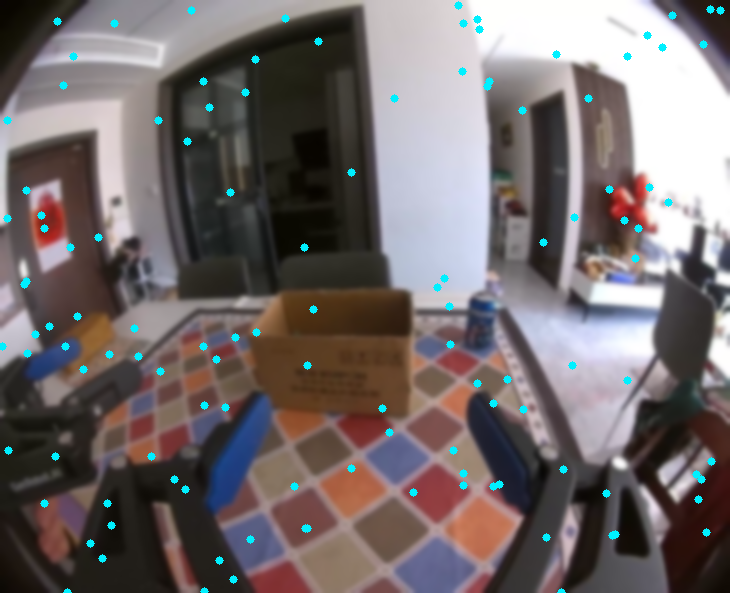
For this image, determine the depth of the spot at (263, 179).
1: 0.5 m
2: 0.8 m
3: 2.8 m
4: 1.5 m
4
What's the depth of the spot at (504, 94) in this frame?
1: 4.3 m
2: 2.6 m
2
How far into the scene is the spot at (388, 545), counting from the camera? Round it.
0.2 m
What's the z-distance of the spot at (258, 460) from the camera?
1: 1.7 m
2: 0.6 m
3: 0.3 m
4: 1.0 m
3
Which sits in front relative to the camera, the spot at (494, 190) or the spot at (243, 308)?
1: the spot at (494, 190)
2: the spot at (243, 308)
2
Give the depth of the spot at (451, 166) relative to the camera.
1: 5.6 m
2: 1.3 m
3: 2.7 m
2
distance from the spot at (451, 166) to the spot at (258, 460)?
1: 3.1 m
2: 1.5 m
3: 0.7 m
2
